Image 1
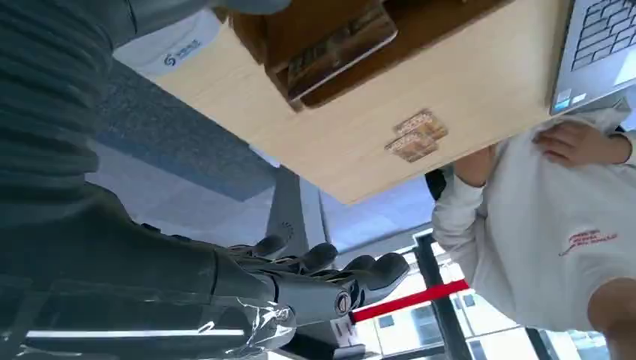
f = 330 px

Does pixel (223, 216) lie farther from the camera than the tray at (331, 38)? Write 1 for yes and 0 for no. 1
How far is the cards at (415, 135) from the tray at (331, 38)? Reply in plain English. The distance is about 360 mm.
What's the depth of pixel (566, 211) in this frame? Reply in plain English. About 791 mm.
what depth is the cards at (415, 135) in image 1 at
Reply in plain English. That's 491 mm.
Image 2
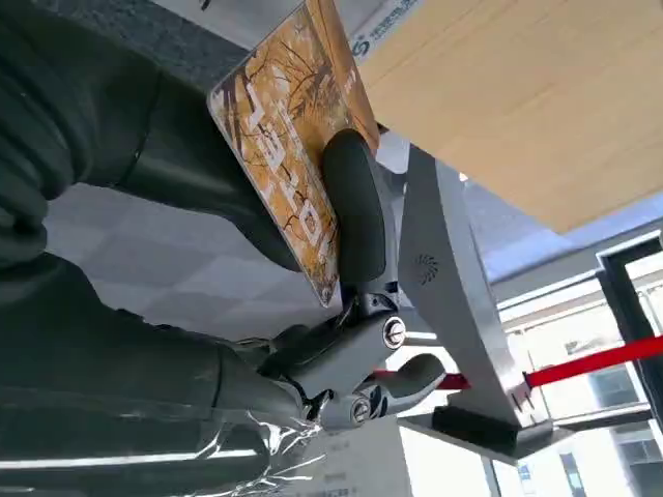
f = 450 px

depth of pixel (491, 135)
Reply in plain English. Its depth is about 337 mm.
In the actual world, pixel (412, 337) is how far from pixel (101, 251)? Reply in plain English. 2420 mm
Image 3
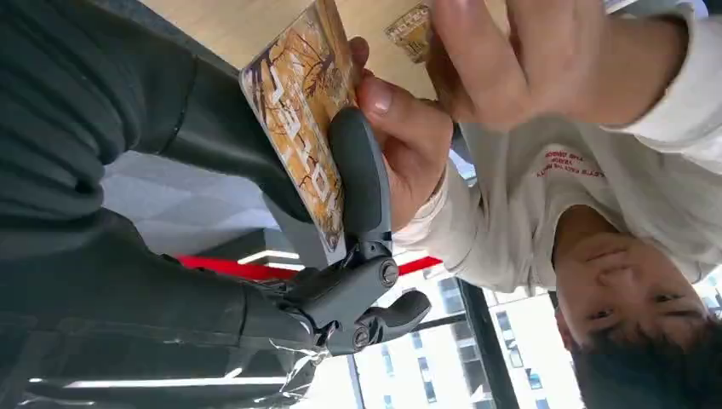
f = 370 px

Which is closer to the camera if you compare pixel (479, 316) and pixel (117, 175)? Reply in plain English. Pixel (117, 175).
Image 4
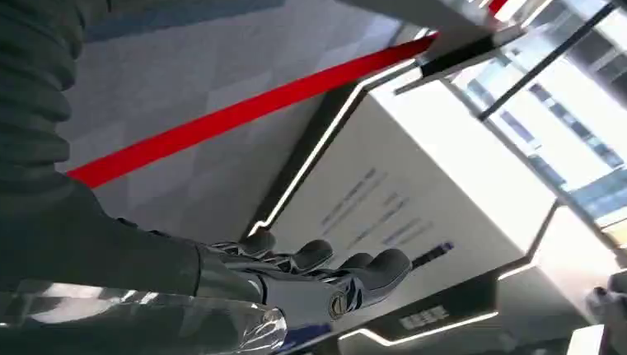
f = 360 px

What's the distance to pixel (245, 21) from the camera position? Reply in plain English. I'd estimate 1917 mm.
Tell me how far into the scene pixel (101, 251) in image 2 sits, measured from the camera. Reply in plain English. Estimated at 2047 mm.
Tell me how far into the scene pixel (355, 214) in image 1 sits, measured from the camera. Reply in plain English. 2879 mm or so.
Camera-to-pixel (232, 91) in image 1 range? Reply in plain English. 349 mm, roughly.
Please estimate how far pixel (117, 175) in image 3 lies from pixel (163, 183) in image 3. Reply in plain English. That's roughly 249 mm.
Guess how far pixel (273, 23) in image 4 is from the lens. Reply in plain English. I'd estimate 2129 mm.
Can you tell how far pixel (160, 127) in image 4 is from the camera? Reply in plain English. Roughly 2116 mm.
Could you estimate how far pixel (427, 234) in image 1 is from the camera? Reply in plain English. Around 3581 mm.
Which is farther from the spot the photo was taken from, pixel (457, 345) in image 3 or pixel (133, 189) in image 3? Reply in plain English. It would be pixel (457, 345) in image 3.
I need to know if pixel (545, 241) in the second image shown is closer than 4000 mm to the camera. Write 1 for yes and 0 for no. 1
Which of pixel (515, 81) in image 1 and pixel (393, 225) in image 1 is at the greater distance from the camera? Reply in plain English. Pixel (393, 225) in image 1, it's more distant.
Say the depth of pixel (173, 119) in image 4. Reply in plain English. Close to 2153 mm.
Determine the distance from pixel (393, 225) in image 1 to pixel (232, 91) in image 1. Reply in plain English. Just about 3169 mm.
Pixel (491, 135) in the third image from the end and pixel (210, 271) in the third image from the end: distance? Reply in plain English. Looks like 2270 mm.
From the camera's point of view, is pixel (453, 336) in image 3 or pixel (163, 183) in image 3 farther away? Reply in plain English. The more distant is pixel (453, 336) in image 3.
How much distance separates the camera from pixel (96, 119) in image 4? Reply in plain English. 1656 mm from the camera.
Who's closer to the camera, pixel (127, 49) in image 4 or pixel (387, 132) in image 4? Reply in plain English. That would be pixel (127, 49) in image 4.
